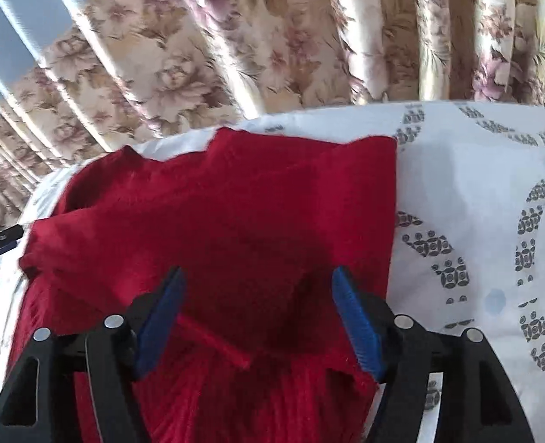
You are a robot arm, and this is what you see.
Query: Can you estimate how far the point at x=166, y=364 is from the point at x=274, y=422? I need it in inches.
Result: Around 3.0 in
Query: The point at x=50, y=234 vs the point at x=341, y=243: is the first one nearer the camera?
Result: No
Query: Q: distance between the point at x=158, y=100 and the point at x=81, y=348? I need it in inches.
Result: Around 20.4 in
